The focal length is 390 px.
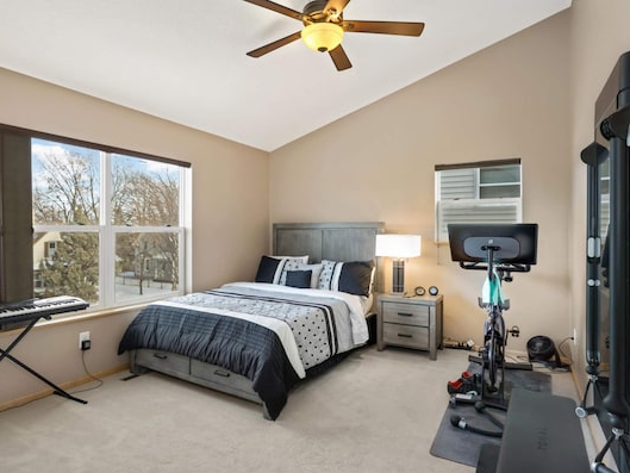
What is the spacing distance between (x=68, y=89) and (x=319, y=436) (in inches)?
130

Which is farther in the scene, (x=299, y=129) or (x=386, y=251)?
(x=299, y=129)

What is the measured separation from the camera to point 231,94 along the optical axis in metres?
3.82

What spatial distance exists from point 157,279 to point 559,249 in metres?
4.05

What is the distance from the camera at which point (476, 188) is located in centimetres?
418

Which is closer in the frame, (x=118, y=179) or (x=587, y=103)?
(x=587, y=103)

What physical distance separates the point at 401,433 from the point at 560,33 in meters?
3.87

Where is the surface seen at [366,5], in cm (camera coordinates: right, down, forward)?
(40, -179, 298)

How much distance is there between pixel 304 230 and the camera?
5049 mm

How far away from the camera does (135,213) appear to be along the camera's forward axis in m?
3.82

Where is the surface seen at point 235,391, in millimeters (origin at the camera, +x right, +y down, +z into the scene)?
(-596, 1153, 2874)

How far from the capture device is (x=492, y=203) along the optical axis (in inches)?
162

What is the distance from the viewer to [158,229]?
4.01 meters

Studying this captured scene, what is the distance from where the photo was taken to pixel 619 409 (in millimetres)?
1202

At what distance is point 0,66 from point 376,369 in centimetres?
386

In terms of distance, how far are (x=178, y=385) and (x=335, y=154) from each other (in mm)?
3197

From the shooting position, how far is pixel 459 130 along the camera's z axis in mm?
4187

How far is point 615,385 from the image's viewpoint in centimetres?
121

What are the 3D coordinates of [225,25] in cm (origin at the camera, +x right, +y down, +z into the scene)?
(-66, -157, 285)

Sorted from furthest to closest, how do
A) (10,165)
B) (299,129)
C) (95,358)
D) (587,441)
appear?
(299,129) > (95,358) > (10,165) > (587,441)

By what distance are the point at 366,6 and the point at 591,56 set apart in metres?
1.62

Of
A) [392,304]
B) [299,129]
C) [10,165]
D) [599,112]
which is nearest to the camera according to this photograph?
[599,112]

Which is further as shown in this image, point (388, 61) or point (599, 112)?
point (388, 61)
